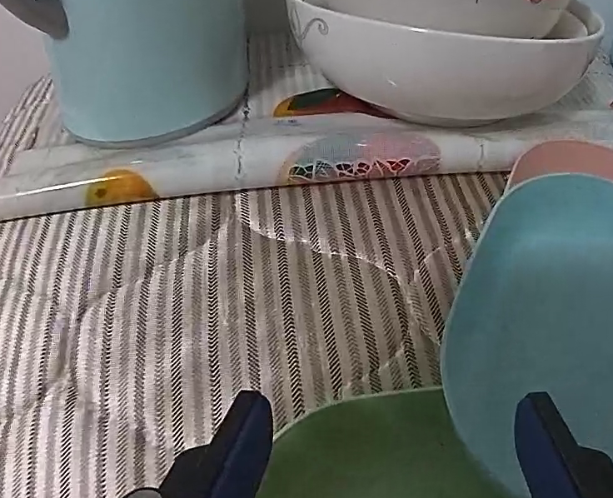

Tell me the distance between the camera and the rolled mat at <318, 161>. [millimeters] approximately 250 millimeters
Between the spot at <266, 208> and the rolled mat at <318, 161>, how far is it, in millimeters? approximately 35 millimeters
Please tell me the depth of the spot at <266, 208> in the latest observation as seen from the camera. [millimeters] approximately 256 millimeters
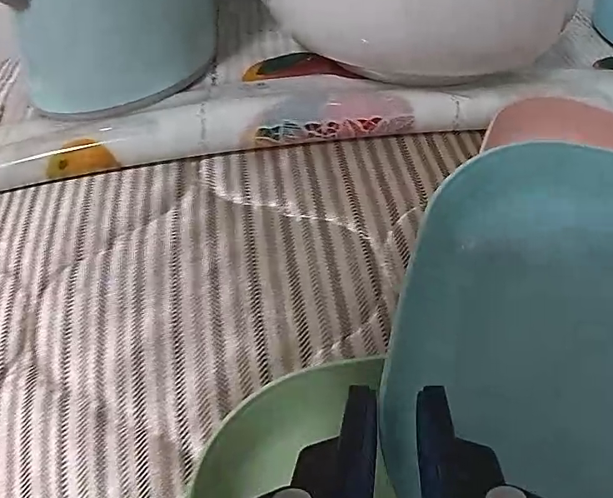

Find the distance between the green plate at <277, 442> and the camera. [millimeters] approximately 145 millimeters
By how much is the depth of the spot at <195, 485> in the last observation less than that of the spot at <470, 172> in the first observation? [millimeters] 138 millimeters
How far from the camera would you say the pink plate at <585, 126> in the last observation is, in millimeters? approximately 232 millimeters
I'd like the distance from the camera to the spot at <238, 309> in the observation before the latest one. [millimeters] approximately 217 millimeters
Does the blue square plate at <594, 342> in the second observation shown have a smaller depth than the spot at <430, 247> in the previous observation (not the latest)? yes
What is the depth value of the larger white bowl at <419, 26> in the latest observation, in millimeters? approximately 212 millimeters
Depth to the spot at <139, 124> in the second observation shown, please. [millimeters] approximately 234 millimeters
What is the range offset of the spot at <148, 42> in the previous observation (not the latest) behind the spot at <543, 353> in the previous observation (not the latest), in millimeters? approximately 90 millimeters
